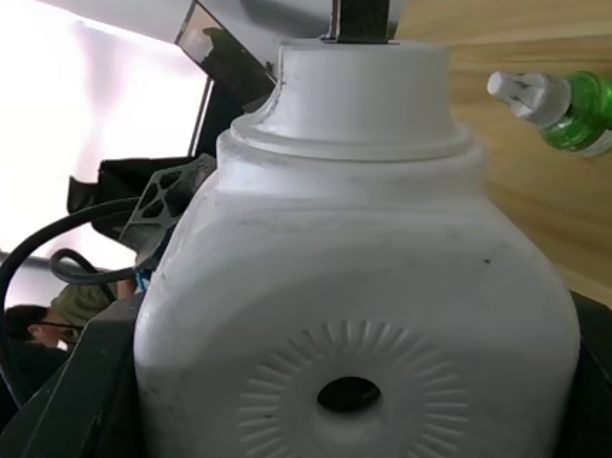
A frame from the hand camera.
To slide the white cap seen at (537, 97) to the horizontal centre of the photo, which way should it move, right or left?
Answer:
Left
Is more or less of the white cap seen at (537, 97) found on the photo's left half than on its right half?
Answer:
Less
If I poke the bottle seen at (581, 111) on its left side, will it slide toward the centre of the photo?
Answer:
No
